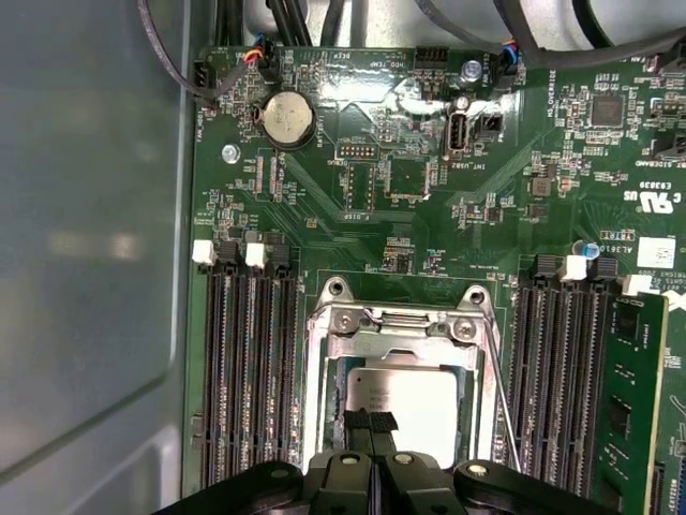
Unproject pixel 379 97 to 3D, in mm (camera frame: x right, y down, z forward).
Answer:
(15, -66, 168)

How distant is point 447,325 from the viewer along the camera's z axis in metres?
0.16

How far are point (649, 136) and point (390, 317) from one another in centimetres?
12.0

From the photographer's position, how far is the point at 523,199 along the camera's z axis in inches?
6.47

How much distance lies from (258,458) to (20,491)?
0.09m

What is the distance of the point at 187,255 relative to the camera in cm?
17.6

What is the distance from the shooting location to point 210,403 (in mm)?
177

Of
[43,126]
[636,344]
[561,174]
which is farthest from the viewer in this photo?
[561,174]

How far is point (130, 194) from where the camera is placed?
139mm

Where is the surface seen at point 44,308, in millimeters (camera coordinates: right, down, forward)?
(-75, 11, 105)

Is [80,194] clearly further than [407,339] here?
No

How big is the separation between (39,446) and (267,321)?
0.277 feet

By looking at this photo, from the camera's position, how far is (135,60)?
0.446 feet

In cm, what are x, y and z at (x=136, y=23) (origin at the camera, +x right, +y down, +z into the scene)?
(-6.7, -7.8, 13.5)

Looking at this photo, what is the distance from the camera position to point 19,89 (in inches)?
3.72

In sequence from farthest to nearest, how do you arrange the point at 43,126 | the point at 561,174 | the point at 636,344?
1. the point at 561,174
2. the point at 636,344
3. the point at 43,126

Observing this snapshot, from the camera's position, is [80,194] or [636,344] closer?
[80,194]

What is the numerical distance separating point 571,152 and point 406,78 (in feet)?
0.23

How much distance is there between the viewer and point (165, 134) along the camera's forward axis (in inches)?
6.21

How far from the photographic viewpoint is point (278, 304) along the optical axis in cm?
17.3

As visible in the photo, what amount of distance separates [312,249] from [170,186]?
0.06 meters

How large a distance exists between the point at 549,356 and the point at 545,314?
0.054 ft

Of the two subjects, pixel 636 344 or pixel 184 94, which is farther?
pixel 184 94
